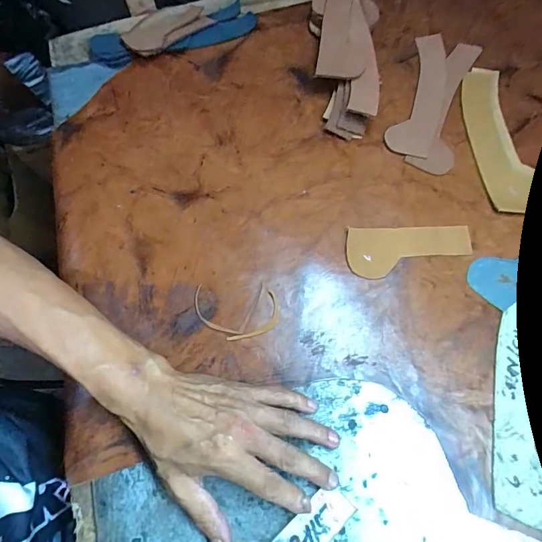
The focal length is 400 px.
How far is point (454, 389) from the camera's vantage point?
35.1cm

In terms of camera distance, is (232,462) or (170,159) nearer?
(232,462)

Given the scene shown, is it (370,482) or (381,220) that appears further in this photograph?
(381,220)

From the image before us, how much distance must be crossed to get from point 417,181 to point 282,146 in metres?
0.158

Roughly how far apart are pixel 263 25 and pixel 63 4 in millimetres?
947

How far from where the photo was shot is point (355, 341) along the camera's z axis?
0.372 meters

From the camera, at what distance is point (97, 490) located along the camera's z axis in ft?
1.065

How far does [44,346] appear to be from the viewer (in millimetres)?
298

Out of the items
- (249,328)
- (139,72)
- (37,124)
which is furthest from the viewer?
(37,124)

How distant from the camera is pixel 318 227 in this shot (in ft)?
1.395

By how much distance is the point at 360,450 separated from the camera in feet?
1.100

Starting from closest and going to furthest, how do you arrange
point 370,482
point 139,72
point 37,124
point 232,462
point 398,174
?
point 232,462, point 370,482, point 398,174, point 139,72, point 37,124

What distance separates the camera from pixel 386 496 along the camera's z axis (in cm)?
32.1

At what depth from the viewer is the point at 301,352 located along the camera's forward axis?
0.369 metres

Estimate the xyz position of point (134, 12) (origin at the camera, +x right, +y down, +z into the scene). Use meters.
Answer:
(-0.201, -0.382, 0.586)

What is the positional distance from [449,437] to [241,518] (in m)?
0.185

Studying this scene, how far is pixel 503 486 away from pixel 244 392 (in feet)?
0.725

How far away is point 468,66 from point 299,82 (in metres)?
0.211

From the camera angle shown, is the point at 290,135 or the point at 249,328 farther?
the point at 290,135

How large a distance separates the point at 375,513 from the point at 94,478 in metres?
0.231

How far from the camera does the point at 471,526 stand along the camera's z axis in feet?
1.018

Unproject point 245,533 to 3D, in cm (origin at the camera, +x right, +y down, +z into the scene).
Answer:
(-2.0, 20.6, 31.2)

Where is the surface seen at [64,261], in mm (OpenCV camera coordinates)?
(-212, -10, 408)
